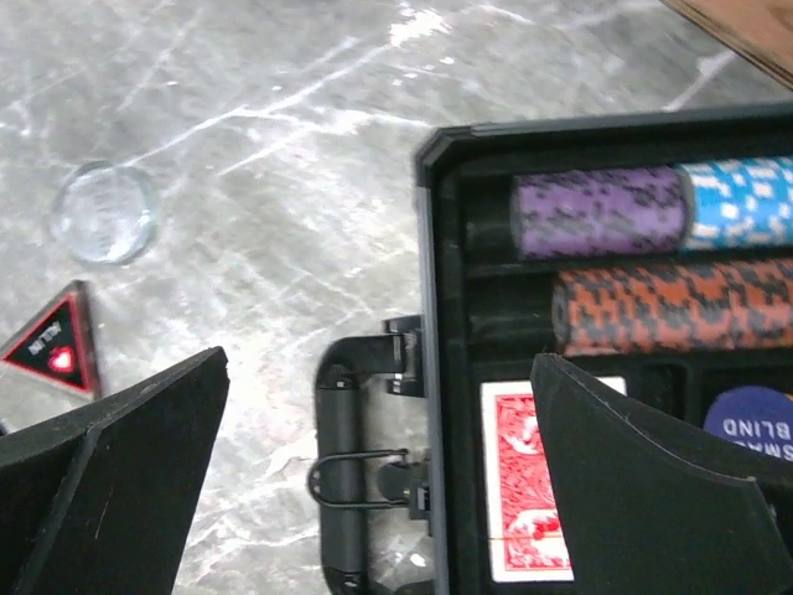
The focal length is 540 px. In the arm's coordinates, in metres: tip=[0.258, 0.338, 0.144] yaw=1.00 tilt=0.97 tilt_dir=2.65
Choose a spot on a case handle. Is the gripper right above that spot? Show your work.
Case handle: at (343, 465)
Where the gripper would land: (410, 356)
Error right in the image ~ -0.035 m
Error up in the image ~ -0.052 m
Image right, in the arm's axes = (cos(yaw), sin(yaw)) = (cos(1.00), sin(1.00)) = (0.540, 0.841)
Image up, in the arm's axes = (-sin(yaw), cos(yaw)) = (-0.841, 0.540)
Move = error right * image right + error up * image up = -0.035 * (0.540, 0.841) + (-0.052) * (-0.841, 0.540) = (0.025, -0.058) m
Goal = tip + move = (0.258, 0.338) + (0.025, -0.058) = (0.283, 0.280) m
Distance to move = sqrt(0.025**2 + (-0.058)**2) = 0.063 m
Lined up (within 0.02 m)? 0.063 >= 0.02, so no
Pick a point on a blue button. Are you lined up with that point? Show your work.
Blue button: at (761, 422)
Where the gripper would land: (410, 356)
Error right in the image ~ 0.157 m
Error up in the image ~ -0.030 m
Image right, in the arm's axes = (cos(yaw), sin(yaw)) = (cos(1.00), sin(1.00)) = (0.540, 0.841)
Image up, in the arm's axes = (-sin(yaw), cos(yaw)) = (-0.841, 0.540)
Move = error right * image right + error up * image up = 0.157 * (0.540, 0.841) + (-0.030) * (-0.841, 0.540) = (0.110, 0.116) m
Goal = tip + move = (0.258, 0.338) + (0.110, 0.116) = (0.368, 0.454) m
Distance to move = sqrt(0.110**2 + 0.116**2) = 0.160 m
Lined up (within 0.02 m)? 0.160 >= 0.02, so no
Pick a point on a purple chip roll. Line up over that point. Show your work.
Purple chip roll: at (600, 211)
Where the gripper would land: (410, 356)
Error right in the image ~ 0.082 m
Error up in the image ~ 0.062 m
Image right, in the arm's axes = (cos(yaw), sin(yaw)) = (cos(1.00), sin(1.00)) = (0.540, 0.841)
Image up, in the arm's axes = (-sin(yaw), cos(yaw)) = (-0.841, 0.540)
Move = error right * image right + error up * image up = 0.082 * (0.540, 0.841) + 0.062 * (-0.841, 0.540) = (-0.008, 0.102) m
Goal = tip + move = (0.258, 0.338) + (-0.008, 0.102) = (0.250, 0.440) m
Distance to move = sqrt((-0.008)**2 + 0.102**2) = 0.102 m
Lined up already (within 0.02 m)? 0.102 >= 0.02, so no
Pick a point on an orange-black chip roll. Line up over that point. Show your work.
Orange-black chip roll: at (726, 304)
Where the gripper would land: (410, 356)
Error right in the image ~ 0.133 m
Error up in the image ~ 0.022 m
Image right, in the arm's axes = (cos(yaw), sin(yaw)) = (cos(1.00), sin(1.00)) = (0.540, 0.841)
Image up, in the arm's axes = (-sin(yaw), cos(yaw)) = (-0.841, 0.540)
Move = error right * image right + error up * image up = 0.133 * (0.540, 0.841) + 0.022 * (-0.841, 0.540) = (0.053, 0.124) m
Goal = tip + move = (0.258, 0.338) + (0.053, 0.124) = (0.311, 0.462) m
Distance to move = sqrt(0.053**2 + 0.124**2) = 0.135 m
Lined up already (within 0.02 m)? 0.135 >= 0.02, so no
